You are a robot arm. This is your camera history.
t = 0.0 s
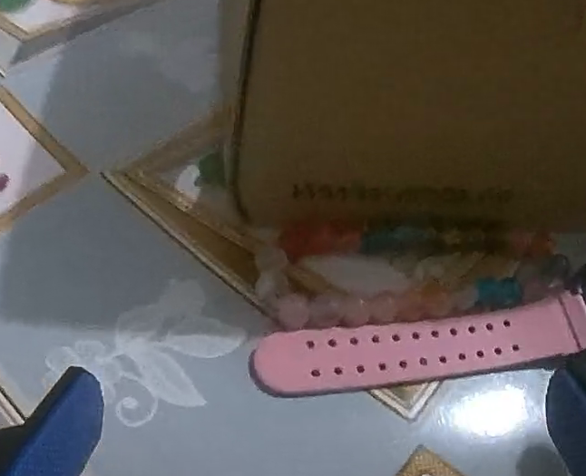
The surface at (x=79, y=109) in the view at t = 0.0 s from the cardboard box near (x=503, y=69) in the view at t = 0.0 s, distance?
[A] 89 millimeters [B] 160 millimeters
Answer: B
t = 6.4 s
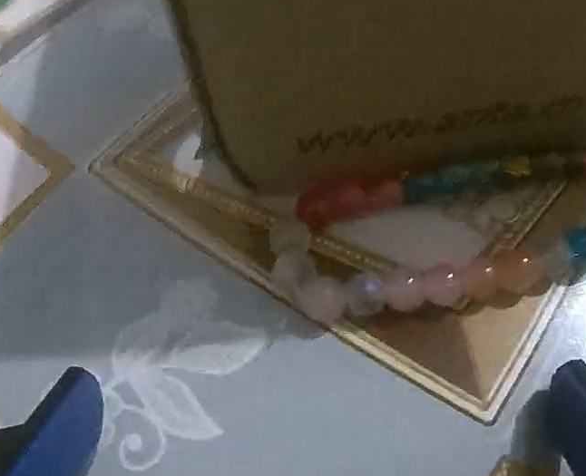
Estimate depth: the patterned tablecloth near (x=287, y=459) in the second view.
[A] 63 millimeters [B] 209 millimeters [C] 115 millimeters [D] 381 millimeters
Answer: C
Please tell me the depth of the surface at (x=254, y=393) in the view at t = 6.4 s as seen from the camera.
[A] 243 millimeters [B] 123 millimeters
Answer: B
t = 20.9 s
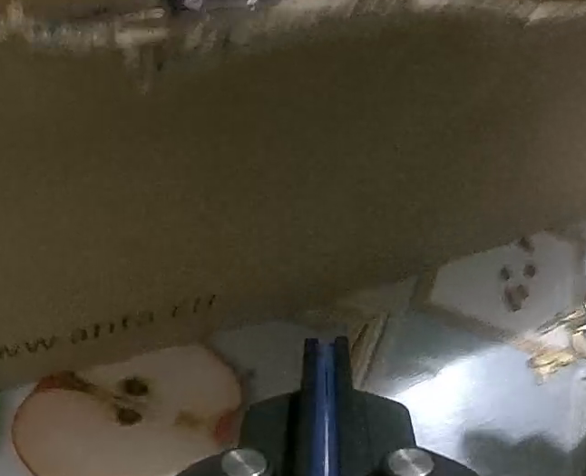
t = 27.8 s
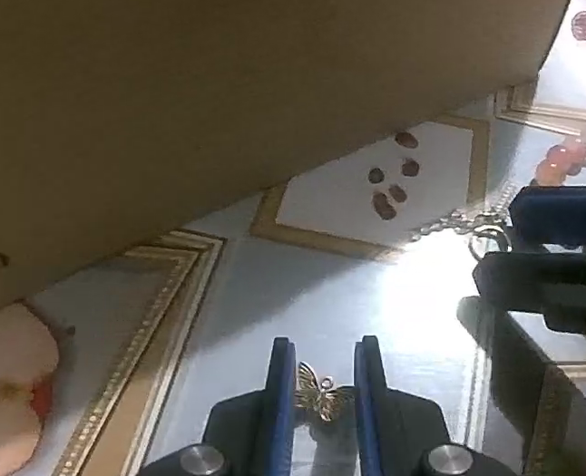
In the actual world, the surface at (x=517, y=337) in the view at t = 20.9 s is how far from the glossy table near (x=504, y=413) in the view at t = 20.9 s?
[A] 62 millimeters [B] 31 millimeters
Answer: B
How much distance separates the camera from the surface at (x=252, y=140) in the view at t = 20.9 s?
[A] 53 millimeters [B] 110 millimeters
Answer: B
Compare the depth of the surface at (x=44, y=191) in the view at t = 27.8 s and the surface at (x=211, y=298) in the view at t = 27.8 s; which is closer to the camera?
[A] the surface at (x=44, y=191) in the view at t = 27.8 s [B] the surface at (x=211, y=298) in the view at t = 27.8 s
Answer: A
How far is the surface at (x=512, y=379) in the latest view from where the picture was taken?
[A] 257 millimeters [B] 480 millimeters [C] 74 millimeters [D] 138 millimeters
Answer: D
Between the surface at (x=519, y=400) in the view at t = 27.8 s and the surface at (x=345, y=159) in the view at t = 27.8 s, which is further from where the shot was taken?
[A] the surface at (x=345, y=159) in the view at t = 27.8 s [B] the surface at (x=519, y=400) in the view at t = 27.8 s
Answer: A
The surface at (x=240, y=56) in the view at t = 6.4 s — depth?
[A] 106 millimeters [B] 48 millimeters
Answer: A
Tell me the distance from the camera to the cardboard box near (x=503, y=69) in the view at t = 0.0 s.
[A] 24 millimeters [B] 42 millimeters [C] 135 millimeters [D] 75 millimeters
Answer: C
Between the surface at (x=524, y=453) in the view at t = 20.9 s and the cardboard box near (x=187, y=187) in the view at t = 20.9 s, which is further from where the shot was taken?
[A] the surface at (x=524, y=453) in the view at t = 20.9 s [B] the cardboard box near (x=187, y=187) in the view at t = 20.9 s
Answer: A
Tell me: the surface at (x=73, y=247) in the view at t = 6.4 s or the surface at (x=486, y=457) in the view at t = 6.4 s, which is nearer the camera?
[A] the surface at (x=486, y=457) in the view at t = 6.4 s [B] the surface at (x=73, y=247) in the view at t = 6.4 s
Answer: A
